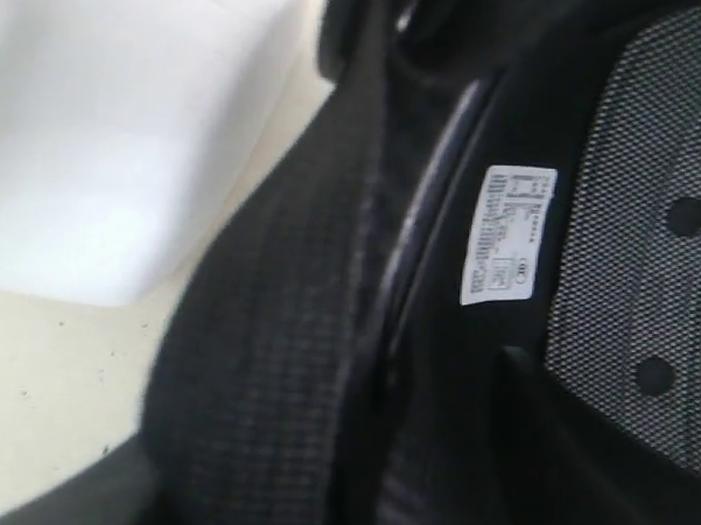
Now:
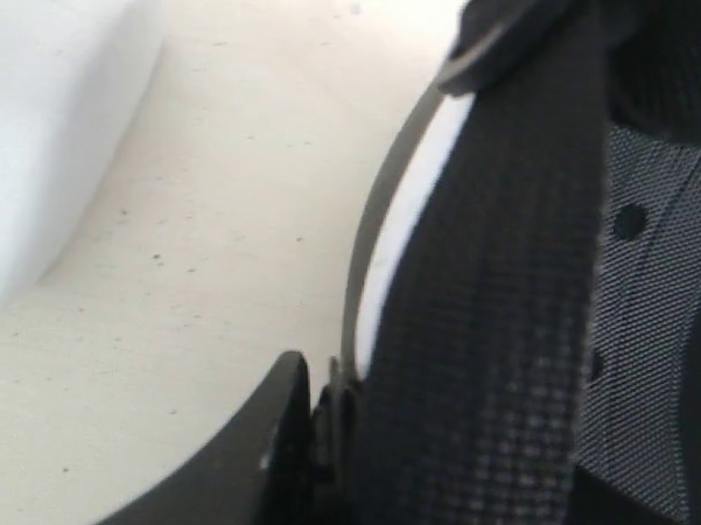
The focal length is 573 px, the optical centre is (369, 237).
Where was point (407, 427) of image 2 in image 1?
on the gripper
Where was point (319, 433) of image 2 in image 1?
on the gripper
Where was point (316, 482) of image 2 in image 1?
on the gripper
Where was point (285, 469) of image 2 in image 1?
on the gripper
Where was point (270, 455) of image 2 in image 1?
on the gripper
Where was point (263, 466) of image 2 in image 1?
on the gripper
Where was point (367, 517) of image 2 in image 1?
on the gripper
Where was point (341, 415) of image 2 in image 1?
on the gripper
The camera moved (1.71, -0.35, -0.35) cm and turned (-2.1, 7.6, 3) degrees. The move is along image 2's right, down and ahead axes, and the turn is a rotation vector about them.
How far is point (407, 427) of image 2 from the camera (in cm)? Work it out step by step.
Match in image 1: it moves with the camera, so can't triangulate
Depth by eye ≈ 6.0 cm
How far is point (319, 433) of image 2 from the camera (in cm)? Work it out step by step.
Match in image 1: it moves with the camera, so can't triangulate
Depth by eye ≈ 8.7 cm
